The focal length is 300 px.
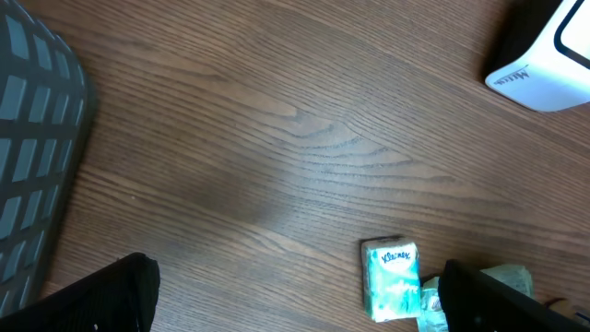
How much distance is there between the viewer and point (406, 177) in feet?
1.04

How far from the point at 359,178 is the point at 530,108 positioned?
211mm

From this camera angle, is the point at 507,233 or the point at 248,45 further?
the point at 507,233

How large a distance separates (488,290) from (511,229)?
33.2cm

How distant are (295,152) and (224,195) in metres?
0.08

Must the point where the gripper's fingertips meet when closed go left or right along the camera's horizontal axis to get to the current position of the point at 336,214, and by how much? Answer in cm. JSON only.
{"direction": "right", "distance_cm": 4.2}

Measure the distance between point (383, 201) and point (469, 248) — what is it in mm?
117

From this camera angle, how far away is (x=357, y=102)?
1.001 feet

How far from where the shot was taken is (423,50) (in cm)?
31.3

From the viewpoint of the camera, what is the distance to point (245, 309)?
11.78 inches

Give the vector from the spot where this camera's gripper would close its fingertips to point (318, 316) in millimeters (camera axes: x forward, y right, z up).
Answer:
(215, 24, -122)

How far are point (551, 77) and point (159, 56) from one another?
1.198ft

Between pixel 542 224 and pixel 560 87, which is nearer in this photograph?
pixel 560 87

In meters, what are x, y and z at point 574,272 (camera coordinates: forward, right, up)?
(0.353, 0.331, -0.125)

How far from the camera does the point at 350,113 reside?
30.5 centimetres

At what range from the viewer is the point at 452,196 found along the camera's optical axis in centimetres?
32.5

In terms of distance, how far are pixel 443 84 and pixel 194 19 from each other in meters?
0.26

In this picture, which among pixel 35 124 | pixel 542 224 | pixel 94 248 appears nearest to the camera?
pixel 35 124

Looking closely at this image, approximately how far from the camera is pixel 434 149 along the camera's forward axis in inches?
12.58

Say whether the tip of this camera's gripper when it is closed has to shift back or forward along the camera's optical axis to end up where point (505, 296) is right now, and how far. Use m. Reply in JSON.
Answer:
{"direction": "back", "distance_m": 0.026}

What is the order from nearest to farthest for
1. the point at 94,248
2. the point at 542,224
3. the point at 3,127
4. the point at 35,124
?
the point at 3,127 → the point at 35,124 → the point at 94,248 → the point at 542,224

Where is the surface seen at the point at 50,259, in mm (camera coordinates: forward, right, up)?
(269, -224, -84)

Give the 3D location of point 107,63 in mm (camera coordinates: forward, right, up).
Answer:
(270, -172, 95)

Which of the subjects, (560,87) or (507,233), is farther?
(507,233)

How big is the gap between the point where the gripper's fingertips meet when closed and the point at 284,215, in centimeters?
20.6

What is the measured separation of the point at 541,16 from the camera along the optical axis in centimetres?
27.2

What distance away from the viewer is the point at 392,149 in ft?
1.03
